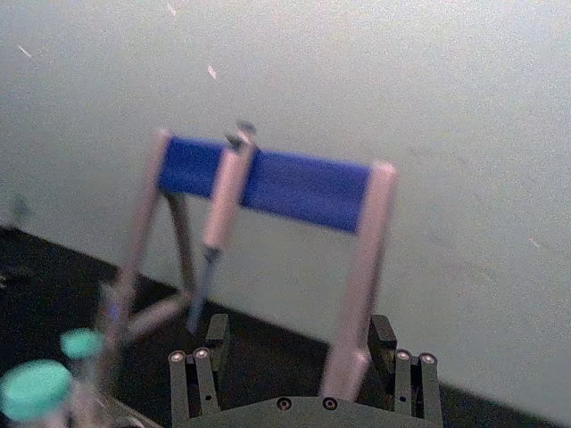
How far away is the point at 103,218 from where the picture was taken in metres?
0.67

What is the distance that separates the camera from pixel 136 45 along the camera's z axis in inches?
22.15

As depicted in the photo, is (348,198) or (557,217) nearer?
(348,198)

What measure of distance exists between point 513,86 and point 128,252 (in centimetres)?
47.3

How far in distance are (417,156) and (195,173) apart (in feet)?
0.87

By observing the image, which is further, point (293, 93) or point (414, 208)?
point (293, 93)

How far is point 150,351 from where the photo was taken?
0.44 metres

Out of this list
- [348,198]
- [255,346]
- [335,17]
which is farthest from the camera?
[255,346]

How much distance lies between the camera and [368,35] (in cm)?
41.9

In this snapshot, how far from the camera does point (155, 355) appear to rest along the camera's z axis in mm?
435

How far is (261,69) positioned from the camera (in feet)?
1.58

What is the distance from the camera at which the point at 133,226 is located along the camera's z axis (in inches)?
16.92

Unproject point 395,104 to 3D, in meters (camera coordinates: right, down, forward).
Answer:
(0.135, -0.132, 0.420)

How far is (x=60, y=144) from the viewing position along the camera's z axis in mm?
677

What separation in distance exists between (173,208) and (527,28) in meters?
0.46

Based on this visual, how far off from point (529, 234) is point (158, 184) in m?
0.43

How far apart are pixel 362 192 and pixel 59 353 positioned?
0.40 m

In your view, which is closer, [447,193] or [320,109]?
[447,193]

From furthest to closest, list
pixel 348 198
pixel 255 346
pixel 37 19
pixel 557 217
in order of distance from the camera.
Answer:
1. pixel 37 19
2. pixel 255 346
3. pixel 557 217
4. pixel 348 198

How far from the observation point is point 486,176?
0.39 metres

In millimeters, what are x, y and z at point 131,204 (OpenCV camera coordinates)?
(-274, -17, 631)

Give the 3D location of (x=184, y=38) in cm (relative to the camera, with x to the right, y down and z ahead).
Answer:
(-14.9, -26.4, 52.4)

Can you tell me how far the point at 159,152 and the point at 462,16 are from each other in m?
0.38
